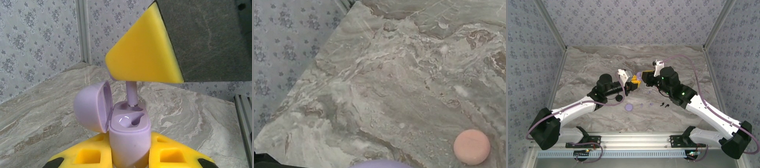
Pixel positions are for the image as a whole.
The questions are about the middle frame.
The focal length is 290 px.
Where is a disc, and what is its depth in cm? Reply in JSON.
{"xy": [472, 147], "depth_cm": 38.8}
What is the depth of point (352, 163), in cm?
48.7
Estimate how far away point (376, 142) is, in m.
0.490
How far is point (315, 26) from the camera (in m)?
0.831
